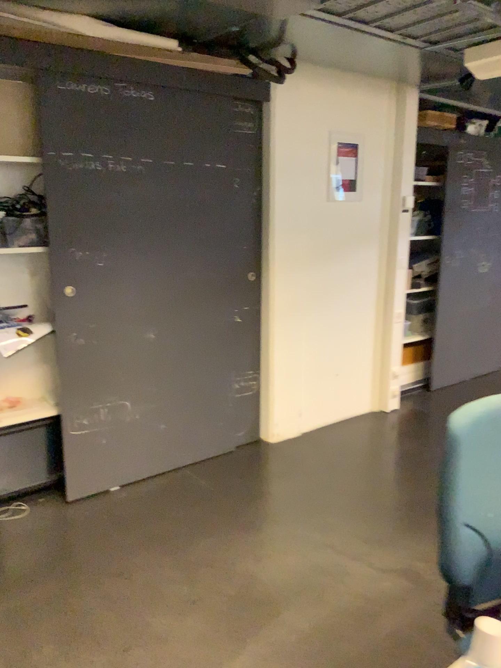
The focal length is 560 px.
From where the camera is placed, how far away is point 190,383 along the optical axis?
3.12 meters

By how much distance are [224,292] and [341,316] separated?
37.8 inches

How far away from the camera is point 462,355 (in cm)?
478

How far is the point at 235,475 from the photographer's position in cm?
308

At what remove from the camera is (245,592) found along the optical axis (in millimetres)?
2127

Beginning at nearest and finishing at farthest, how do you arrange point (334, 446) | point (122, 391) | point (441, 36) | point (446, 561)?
point (446, 561)
point (441, 36)
point (122, 391)
point (334, 446)

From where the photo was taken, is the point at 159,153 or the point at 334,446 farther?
the point at 334,446

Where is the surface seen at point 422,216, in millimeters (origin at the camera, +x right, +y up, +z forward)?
(1395, 941, 4551)

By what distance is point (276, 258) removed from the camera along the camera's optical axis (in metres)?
3.31

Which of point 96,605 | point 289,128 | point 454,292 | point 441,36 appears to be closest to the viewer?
point 96,605

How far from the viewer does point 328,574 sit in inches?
88.0

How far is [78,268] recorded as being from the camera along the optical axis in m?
2.62

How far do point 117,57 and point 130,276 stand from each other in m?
0.99

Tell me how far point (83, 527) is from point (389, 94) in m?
3.16

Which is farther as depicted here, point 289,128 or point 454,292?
point 454,292

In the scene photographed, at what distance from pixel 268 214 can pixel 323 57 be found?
89 centimetres

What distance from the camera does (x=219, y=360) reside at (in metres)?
3.21

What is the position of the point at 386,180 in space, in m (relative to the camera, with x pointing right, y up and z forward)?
(0.90, 1.02, 3.75)

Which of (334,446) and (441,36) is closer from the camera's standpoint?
(441,36)

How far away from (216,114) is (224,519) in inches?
80.5

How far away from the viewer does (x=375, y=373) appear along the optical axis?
4.00 metres

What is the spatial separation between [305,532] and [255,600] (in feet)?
1.66

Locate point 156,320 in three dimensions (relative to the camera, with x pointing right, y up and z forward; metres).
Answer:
(-0.50, 0.06, 2.92)
